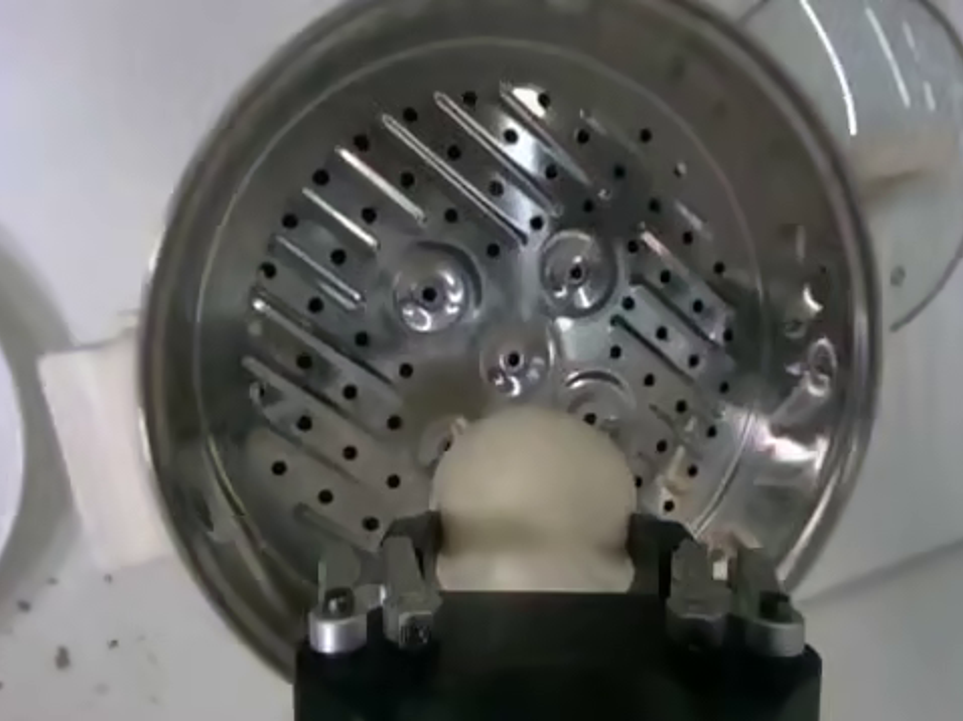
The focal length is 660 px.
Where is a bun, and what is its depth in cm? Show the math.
Pixel: (530, 500)
Opposite edges: (432, 498), (635, 498)
Size in pixels = 635 - 432 = 203 px
Physical size ≈ 7.3 cm
Depth = focal length · physical size / size in pixels = 660 · 7.3 / 203 = 23.7 cm
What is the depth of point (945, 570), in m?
0.59
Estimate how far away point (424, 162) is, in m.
0.29
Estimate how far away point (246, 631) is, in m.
0.23
